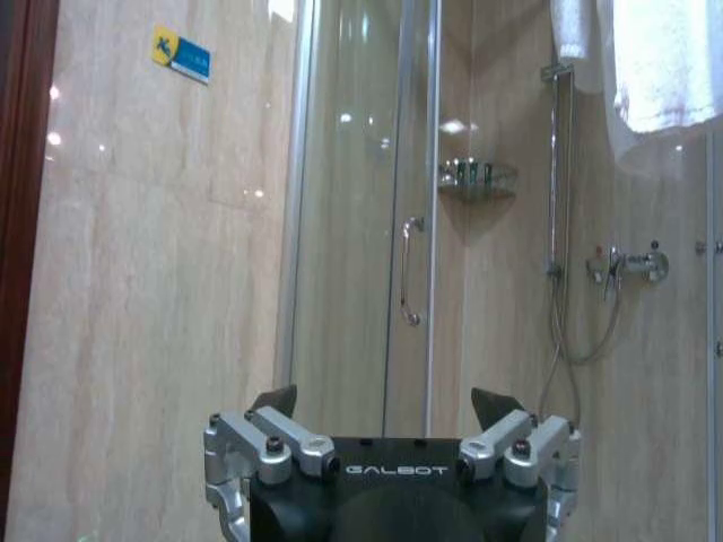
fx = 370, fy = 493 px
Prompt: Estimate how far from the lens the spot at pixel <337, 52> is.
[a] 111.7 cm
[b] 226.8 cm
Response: a

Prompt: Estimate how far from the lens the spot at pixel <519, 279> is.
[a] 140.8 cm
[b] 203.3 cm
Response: a

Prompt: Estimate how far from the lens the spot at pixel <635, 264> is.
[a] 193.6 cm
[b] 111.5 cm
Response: b

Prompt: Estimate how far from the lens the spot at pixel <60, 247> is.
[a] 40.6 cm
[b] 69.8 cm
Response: b

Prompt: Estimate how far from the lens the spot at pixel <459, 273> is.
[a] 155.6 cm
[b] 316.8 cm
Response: a

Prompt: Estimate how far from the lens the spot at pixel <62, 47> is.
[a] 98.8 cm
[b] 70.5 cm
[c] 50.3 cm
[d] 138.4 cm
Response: b

